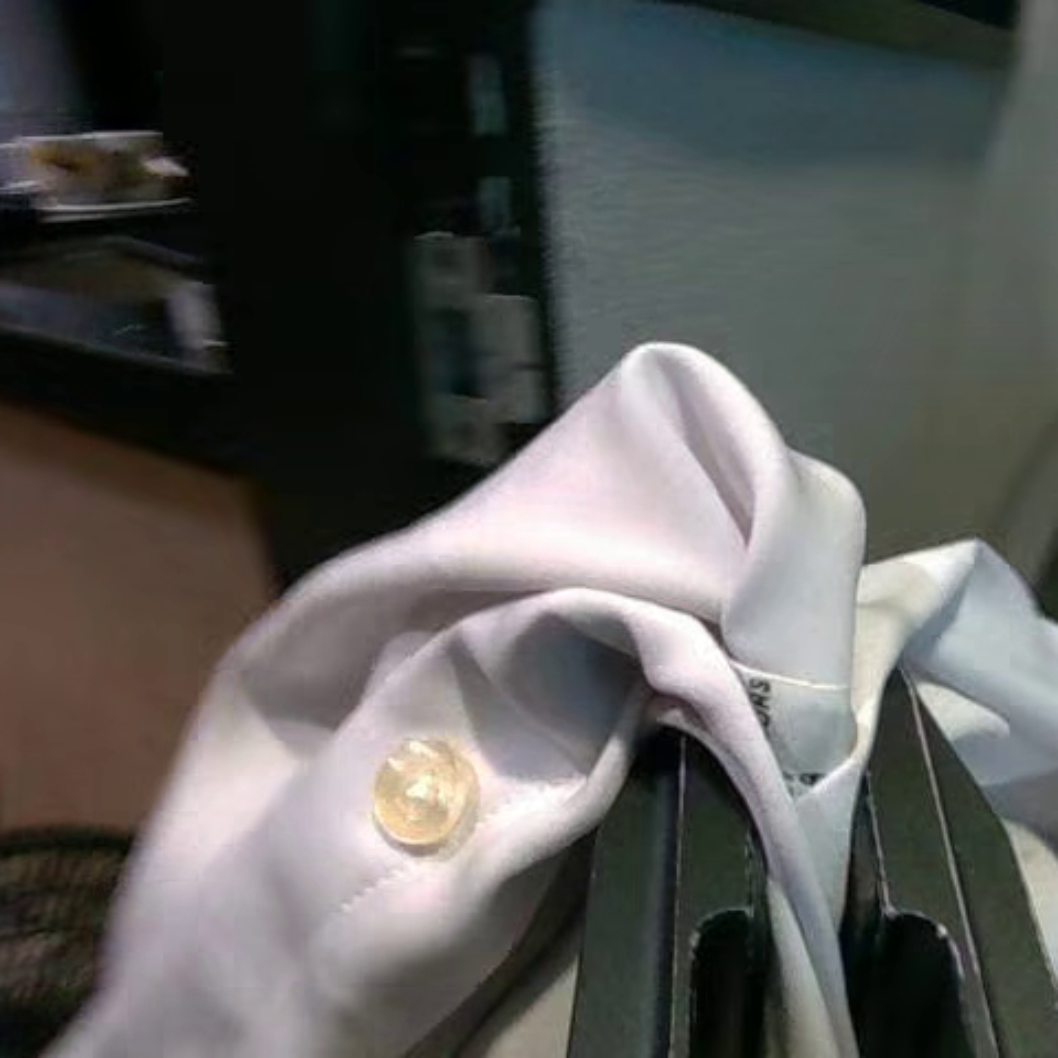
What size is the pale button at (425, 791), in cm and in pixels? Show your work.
Real size ≈ 1.1 cm
Edges: (425, 739), (425, 854)
Apparent size = 854 - 739 = 115 px
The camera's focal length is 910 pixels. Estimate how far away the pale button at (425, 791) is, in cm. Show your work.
Distance = focal length * real size / apparent size = 910 * 1.1 / 115 = 8.7 cm
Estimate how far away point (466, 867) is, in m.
0.083
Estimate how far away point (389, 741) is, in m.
0.092
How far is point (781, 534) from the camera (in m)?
0.079
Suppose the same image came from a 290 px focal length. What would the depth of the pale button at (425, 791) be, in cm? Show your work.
Distance = focal length * real size / apparent size = 290 * 1.1 / 115 = 2.8 cm
